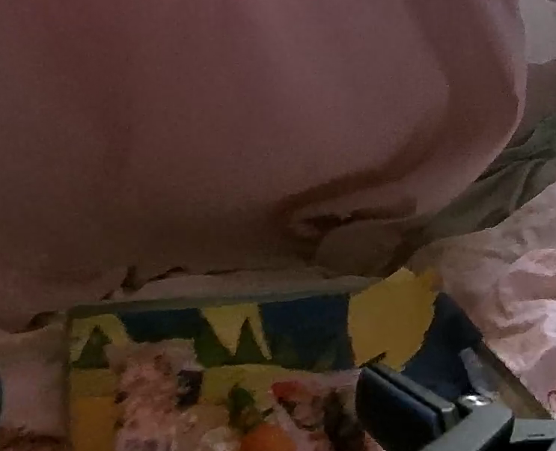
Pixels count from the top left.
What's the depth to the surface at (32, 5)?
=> 53.6 centimeters
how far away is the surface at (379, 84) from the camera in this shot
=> 63.2 centimeters
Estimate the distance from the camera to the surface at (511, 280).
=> 57.2 centimeters
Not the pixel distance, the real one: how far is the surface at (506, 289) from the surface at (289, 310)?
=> 24.4 centimeters
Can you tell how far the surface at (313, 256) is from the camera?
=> 74.9 centimeters
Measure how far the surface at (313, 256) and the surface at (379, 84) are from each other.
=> 24.8 centimeters
